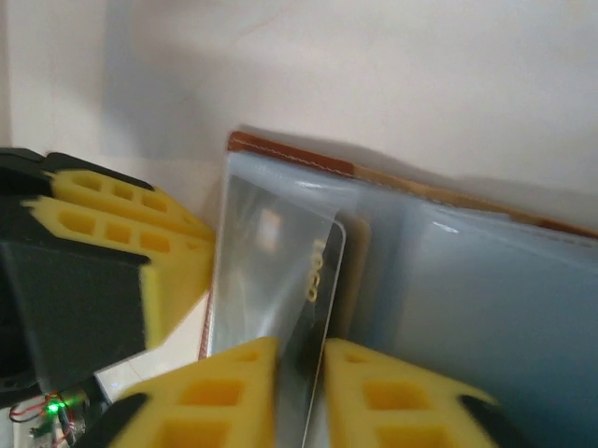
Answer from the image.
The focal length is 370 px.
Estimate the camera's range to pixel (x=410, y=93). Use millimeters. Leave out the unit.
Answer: 87
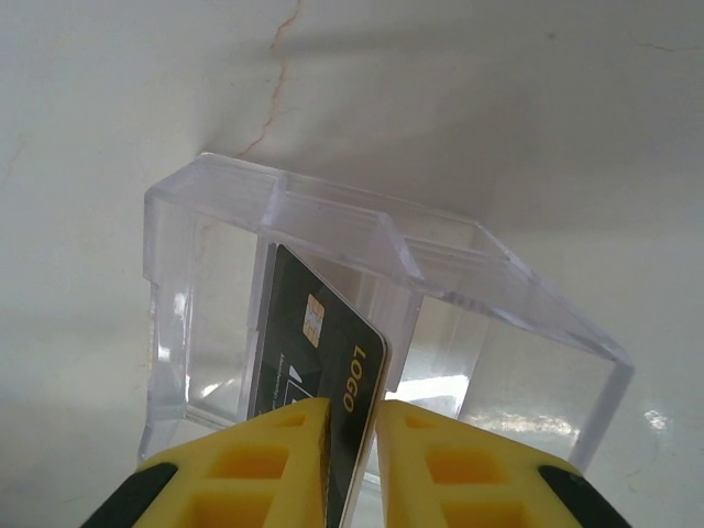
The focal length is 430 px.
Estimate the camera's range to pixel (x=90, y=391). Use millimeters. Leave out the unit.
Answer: 191
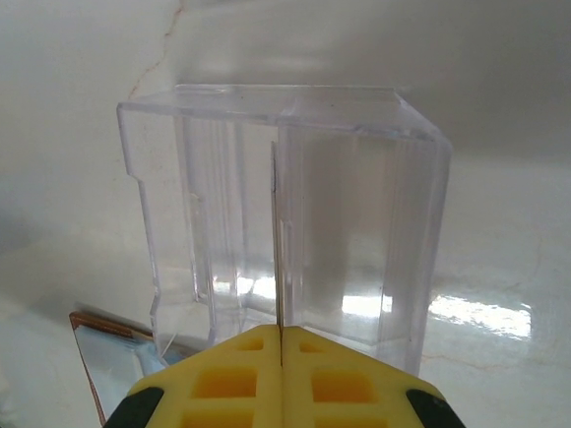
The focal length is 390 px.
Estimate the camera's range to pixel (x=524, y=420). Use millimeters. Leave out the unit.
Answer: 140
